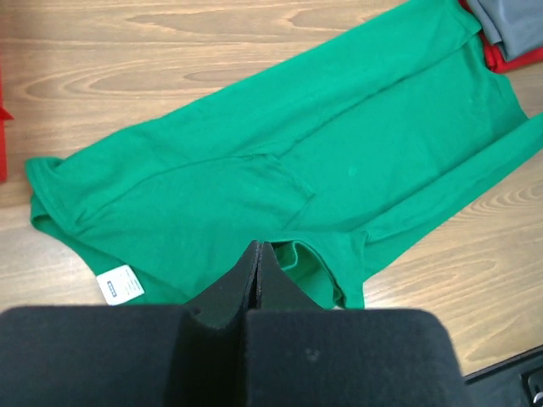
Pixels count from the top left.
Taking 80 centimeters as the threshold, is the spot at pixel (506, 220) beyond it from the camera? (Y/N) N
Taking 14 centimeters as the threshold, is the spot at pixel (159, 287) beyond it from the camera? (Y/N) Y
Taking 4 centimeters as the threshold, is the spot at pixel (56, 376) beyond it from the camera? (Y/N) N
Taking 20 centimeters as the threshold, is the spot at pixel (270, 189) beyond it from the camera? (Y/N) Y
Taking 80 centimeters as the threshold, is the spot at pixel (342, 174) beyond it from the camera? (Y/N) N
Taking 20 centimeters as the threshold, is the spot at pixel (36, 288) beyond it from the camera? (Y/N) Y
